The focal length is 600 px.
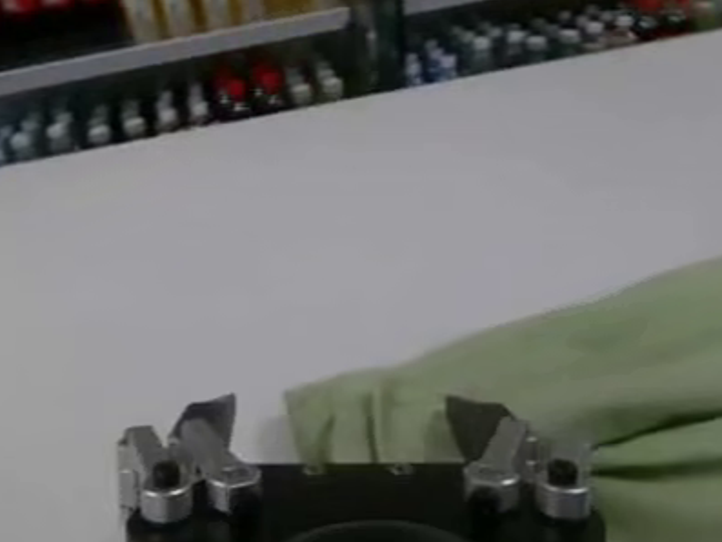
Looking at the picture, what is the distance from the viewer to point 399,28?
1.162 meters

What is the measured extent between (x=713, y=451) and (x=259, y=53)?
4.384 ft

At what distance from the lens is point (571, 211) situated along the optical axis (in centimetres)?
40.1

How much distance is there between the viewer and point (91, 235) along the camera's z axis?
0.415 meters

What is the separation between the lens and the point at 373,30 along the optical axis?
1.152 m

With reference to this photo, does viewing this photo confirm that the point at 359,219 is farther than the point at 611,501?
Yes

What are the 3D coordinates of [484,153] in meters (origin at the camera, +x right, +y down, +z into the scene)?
(0.095, -0.091, 0.472)

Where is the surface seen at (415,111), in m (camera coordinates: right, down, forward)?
(0.048, -0.145, 0.545)

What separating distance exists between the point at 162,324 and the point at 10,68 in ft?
3.301

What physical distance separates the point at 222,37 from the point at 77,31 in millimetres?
277

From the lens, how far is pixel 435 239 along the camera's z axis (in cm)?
38.7

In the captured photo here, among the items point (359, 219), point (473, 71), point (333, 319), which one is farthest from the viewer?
point (473, 71)

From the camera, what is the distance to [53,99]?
1317 mm

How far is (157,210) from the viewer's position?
0.436m

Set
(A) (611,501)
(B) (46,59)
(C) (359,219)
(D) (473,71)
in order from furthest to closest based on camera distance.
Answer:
(D) (473,71) > (B) (46,59) > (C) (359,219) > (A) (611,501)

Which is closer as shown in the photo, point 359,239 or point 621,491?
point 621,491

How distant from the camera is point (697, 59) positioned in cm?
59.3

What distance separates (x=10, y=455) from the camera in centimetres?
26.7

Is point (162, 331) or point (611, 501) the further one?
point (162, 331)

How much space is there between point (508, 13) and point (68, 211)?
1397 mm

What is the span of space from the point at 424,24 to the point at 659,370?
136.9cm

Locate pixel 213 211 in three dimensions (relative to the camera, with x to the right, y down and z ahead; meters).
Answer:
(-0.108, -0.043, 0.428)

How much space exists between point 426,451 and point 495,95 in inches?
15.41
